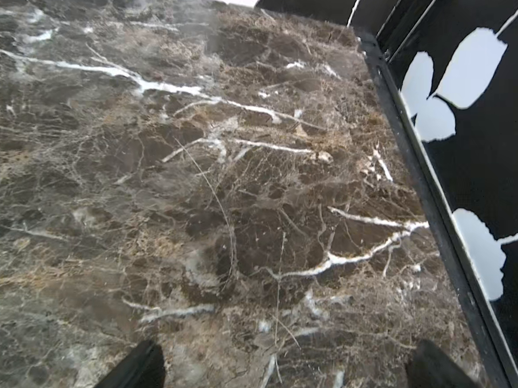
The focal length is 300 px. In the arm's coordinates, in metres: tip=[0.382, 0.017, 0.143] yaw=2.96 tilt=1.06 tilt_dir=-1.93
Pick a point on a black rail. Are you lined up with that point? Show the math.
Black rail: pixel (431, 193)
Where the gripper would land if it went straight down: (225, 368)
Error right in the picture ≈ 0.223 m
Error up in the picture ≈ 0.167 m
Picture right, in the arm's axes = (cos(yaw), sin(yaw)) = (cos(2.96), sin(2.96)) = (-0.984, 0.181)
Picture up, in the arm's axes = (-sin(yaw), cos(yaw)) = (-0.181, -0.984)
Move = error right * picture right + error up * picture up = 0.223 * (-0.984, 0.181) + 0.167 * (-0.181, -0.984) = (-0.250, -0.124) m
Goal = tip + move = (0.382, 0.017) + (-0.250, -0.124) = (0.132, -0.107) m
Length of the move = sqrt((-0.250)^2 + (-0.124)^2) = 0.279 m
Lined up (within 0.02 m)? 0.279 >= 0.02, so no
